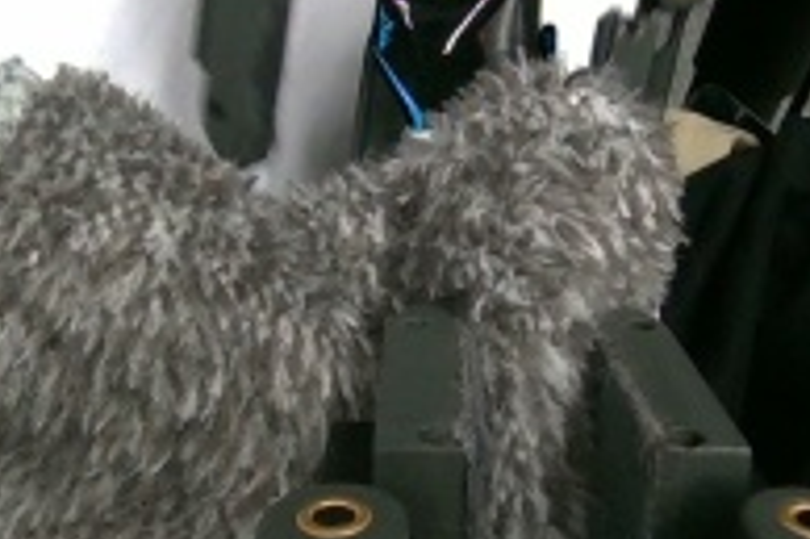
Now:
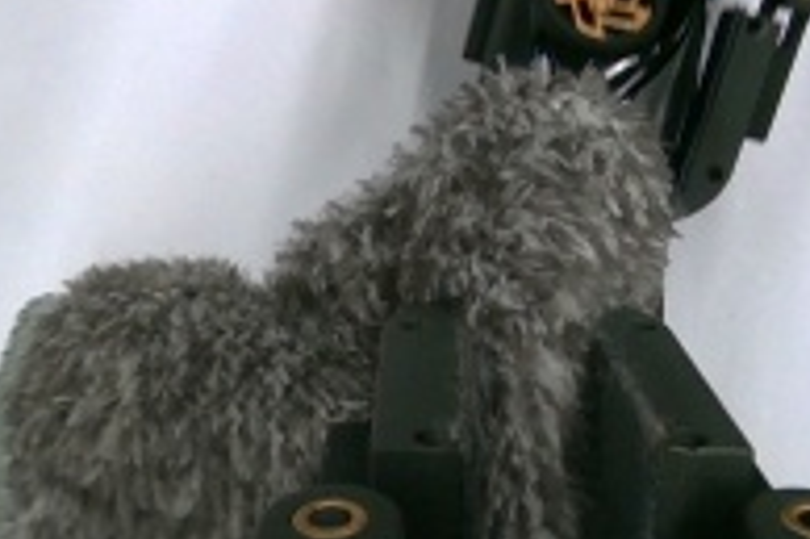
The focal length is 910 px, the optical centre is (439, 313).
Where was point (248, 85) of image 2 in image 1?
out of view
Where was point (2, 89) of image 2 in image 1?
out of view
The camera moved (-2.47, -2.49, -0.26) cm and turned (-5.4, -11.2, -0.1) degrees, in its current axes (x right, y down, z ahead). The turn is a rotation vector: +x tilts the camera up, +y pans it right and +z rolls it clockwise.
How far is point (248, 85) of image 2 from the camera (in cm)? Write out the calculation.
Match in image 1: out of view, so can't triangulate
Depth by eye ≈ 21.6 cm
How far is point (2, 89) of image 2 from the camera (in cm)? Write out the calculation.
Match in image 1: out of view, so can't triangulate
Depth by eye ≈ 21.3 cm
